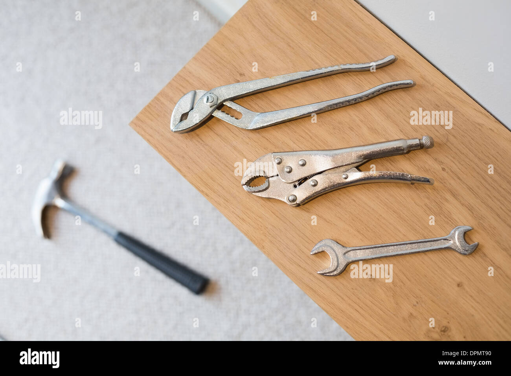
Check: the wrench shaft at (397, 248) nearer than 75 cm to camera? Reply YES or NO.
YES
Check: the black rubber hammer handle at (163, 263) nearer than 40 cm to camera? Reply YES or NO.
NO
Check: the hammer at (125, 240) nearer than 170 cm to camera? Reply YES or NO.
YES
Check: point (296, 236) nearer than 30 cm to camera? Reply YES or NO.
NO
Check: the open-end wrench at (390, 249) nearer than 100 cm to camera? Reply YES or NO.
YES
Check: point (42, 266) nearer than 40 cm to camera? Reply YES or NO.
NO
